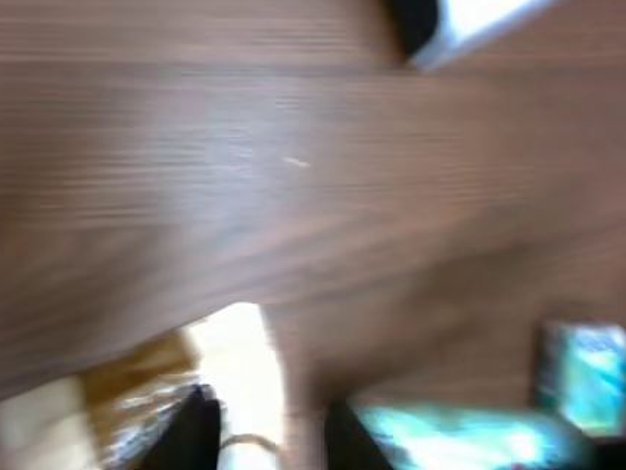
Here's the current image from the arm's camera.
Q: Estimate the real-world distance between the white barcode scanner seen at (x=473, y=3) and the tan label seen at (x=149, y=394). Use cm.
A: Looks like 26.0 cm.
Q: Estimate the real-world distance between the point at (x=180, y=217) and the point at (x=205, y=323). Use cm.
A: Looks like 6.4 cm.
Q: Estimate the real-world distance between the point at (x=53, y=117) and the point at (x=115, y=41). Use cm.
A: Looks like 5.1 cm.
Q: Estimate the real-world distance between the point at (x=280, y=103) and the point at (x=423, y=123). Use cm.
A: Looks like 9.4 cm.
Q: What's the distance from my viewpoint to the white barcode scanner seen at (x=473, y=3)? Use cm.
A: Close to 24.3 cm.
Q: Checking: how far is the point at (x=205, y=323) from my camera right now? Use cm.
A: The point at (x=205, y=323) sits about 27.5 cm away.
